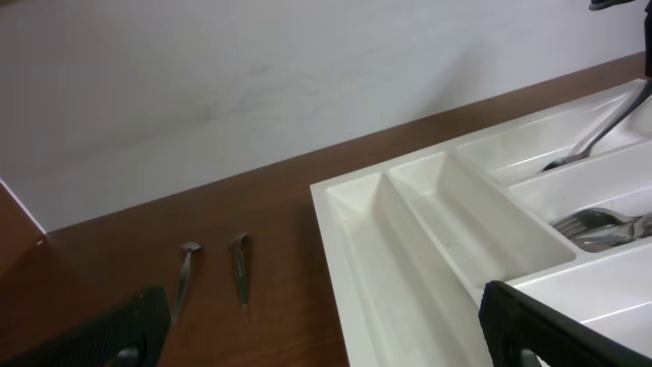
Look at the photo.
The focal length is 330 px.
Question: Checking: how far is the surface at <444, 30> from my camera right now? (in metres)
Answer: About 0.55 m.

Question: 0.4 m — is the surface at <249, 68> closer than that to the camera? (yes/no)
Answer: No.

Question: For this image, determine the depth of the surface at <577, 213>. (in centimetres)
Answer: About 31 cm.

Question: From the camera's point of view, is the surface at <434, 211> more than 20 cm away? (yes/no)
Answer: Yes.

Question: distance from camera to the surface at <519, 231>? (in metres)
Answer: About 0.29 m.

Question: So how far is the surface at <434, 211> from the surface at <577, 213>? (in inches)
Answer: About 5 in.

